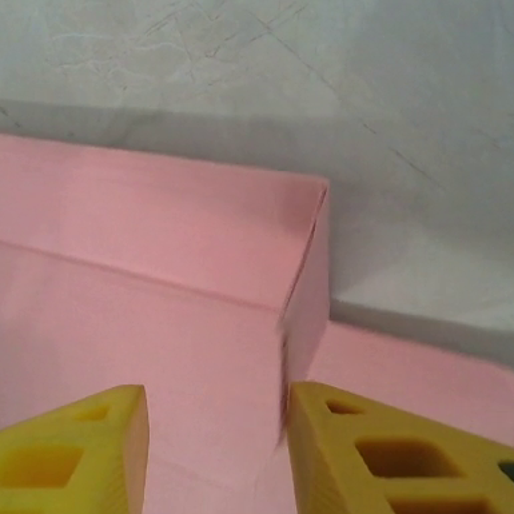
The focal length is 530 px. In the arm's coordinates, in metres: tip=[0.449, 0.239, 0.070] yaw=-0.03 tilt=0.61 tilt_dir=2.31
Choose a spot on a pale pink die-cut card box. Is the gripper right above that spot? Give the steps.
Pale pink die-cut card box: pixel (104, 267)
Going straight down, the gripper lands at: (298, 342)
Gap right in the image ≈ -0.061 m
Gap up in the image ≈ 0.017 m
Image right, in the arm's axes = (cos(yaw), sin(yaw)) = (cos(-0.03), sin(-0.03)) = (1.000, -0.030)
Image up, in the arm's axes = (-sin(yaw), cos(yaw)) = (0.030, 1.000)
Move = gap right × image right + gap up × image up = -0.061 × (1.000, -0.030) + 0.017 × (0.030, 1.000) = (-0.060, 0.019) m
Goal = tip + move = (0.449, 0.239) + (-0.060, 0.019) = (0.389, 0.258) m
Length of the move = √((-0.060)² + 0.019²) = 0.063 m
Lined up (within 0.02 m)? 0.063 ≥ 0.02, so no
